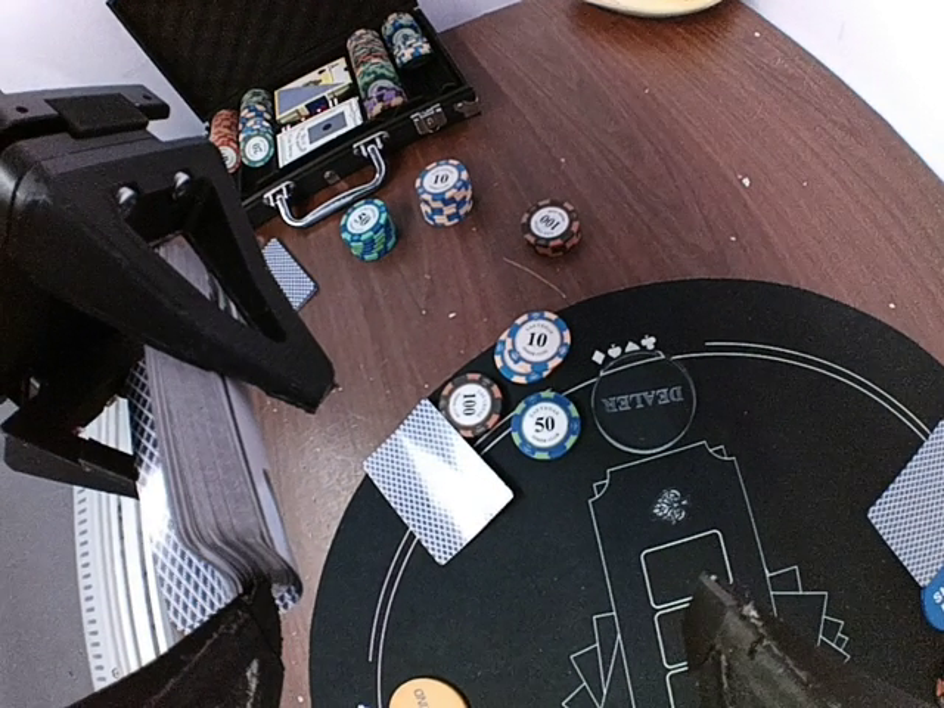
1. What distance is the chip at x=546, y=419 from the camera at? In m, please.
~0.285 meters.
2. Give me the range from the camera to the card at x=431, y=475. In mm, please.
~294 millimeters.
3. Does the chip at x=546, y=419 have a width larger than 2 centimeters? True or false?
True.
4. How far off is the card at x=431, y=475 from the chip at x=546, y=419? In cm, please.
~7.7 centimeters.
